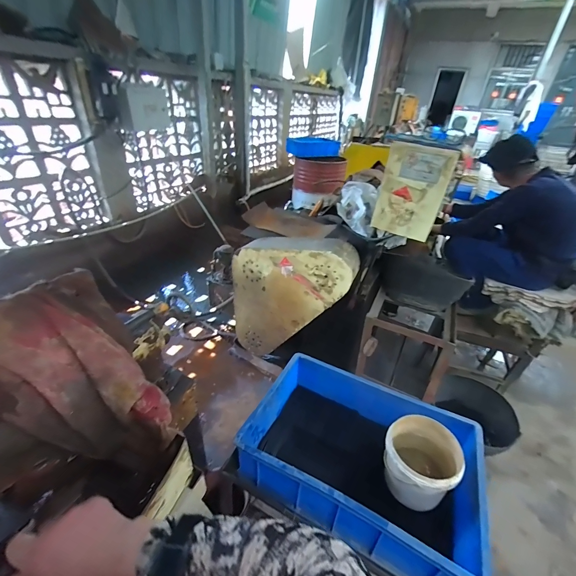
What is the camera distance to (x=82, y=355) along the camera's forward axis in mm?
576

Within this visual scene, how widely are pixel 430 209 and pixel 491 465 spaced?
4.711ft

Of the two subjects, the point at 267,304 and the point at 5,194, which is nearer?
the point at 267,304

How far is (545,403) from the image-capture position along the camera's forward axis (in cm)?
187.3

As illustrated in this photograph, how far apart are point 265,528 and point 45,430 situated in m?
0.459

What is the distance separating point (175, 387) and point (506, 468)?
171.2 centimetres

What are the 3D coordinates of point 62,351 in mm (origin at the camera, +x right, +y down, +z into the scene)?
(-432, 122, 567)

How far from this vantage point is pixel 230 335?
201.4cm

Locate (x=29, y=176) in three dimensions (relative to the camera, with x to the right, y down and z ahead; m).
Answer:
(-1.821, -0.790, 2.085)

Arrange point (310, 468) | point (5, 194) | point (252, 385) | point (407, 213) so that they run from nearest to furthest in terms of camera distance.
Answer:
point (310, 468) < point (407, 213) < point (252, 385) < point (5, 194)

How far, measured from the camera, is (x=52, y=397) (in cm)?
52.1

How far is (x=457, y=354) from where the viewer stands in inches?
76.27

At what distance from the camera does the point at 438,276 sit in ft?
4.596

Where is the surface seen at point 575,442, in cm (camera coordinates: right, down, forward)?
(165.4, 88.8, 169.8)

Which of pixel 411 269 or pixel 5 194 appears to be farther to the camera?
pixel 5 194

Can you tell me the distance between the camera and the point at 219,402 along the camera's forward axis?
1.667 metres

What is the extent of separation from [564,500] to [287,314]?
59.87 inches

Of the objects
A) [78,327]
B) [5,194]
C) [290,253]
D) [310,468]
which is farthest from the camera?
[5,194]

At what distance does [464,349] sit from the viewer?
223.1cm

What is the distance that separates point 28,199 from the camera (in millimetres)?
2162

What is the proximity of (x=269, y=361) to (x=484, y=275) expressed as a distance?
1.299 metres

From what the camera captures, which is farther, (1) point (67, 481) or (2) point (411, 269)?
(2) point (411, 269)

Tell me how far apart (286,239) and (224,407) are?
1.001m
